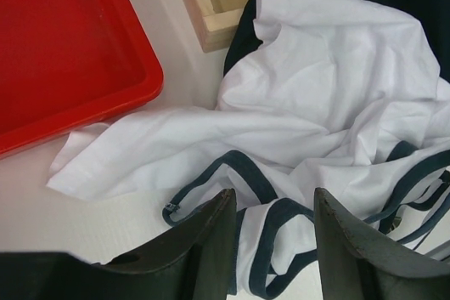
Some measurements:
Query: Lateral offset, tool tip to the white cloth at (341, 83)? Measure in centimeters. No need to be exact.
Result: Right 7cm.
Query: What is the forward (approach-axis) distance from the jaw tips to the white cloth at (341, 83)? Measure in centimeters. No need to be exact.
Result: 18cm.
